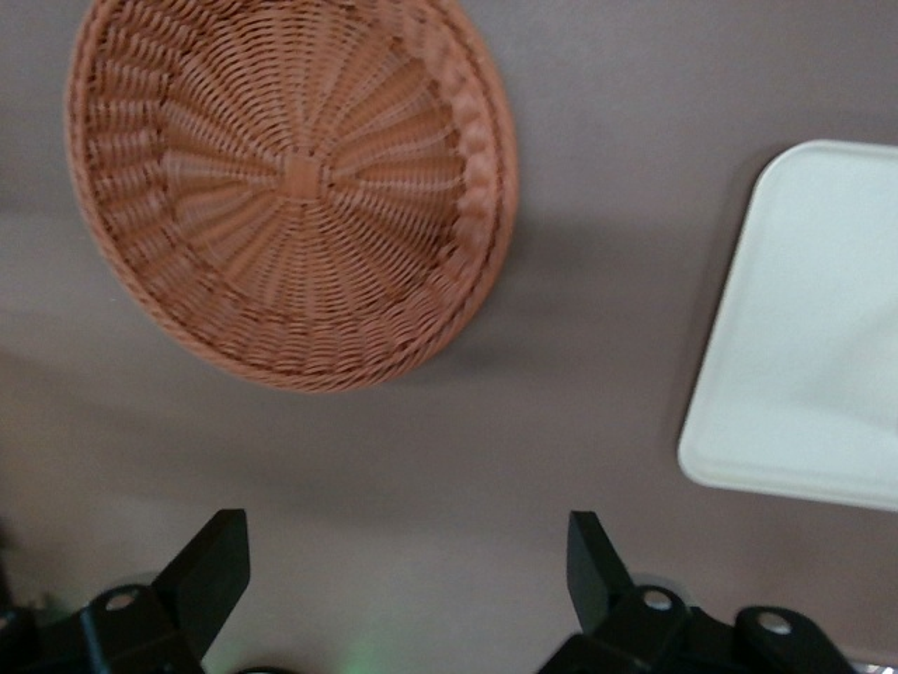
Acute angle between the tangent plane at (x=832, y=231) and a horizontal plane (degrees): 0 deg
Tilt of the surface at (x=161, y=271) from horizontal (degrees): 57 deg
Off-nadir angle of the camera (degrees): 22 deg
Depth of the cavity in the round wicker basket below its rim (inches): 2.0 inches
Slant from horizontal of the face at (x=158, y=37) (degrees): 58 deg
